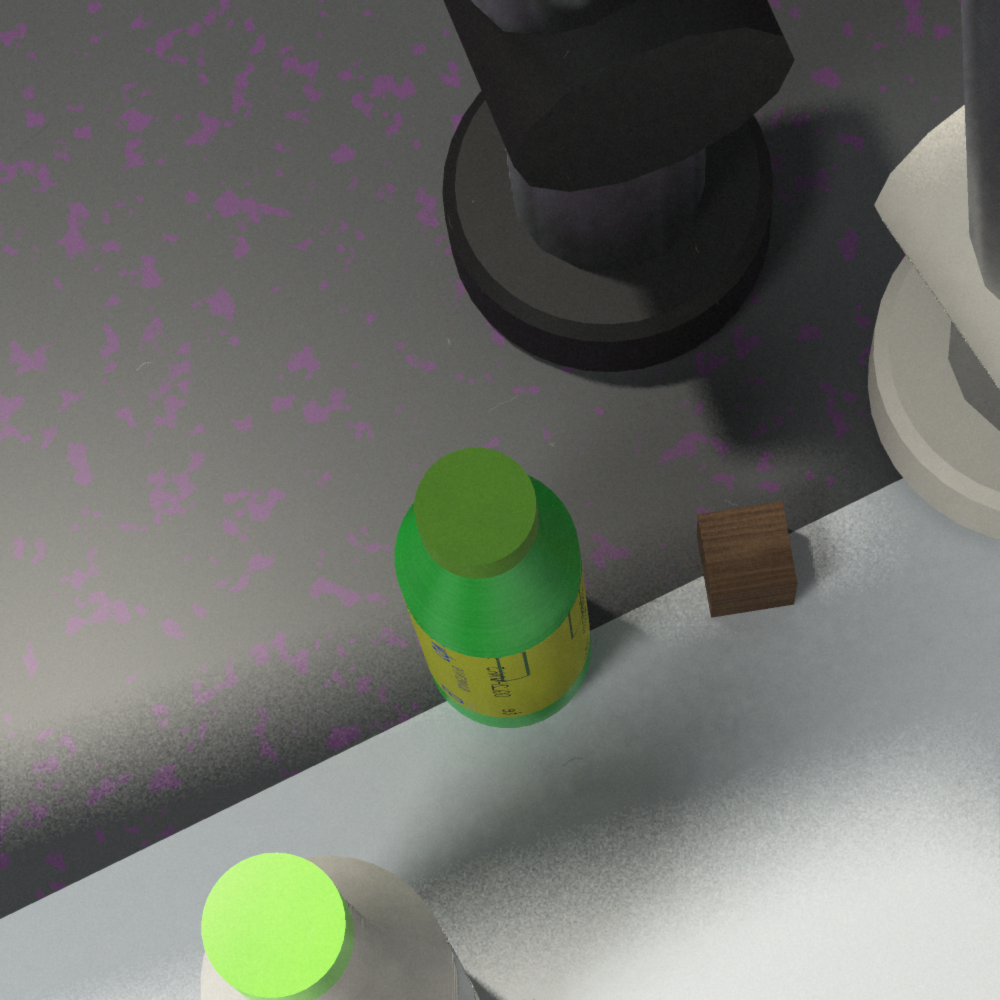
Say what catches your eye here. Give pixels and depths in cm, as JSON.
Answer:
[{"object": "bottle", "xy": [495, 589], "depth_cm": 73.0}]

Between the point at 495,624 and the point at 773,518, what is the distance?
125 mm

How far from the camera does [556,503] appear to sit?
75.3cm

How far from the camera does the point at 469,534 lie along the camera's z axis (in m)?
0.71

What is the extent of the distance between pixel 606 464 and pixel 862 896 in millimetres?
148

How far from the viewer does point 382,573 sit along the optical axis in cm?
86.3

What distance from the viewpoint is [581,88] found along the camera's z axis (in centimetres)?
69.0

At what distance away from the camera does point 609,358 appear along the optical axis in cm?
86.1

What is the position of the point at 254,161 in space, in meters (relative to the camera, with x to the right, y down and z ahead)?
(-0.076, -0.105, 0.903)

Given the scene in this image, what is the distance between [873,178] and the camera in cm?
89.0

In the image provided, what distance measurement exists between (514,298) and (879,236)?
118mm

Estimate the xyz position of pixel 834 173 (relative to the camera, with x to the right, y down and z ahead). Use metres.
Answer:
(0.102, -0.100, 0.891)

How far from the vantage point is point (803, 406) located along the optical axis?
87.0 centimetres

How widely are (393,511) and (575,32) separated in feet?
0.71

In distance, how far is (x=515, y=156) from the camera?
2.340ft
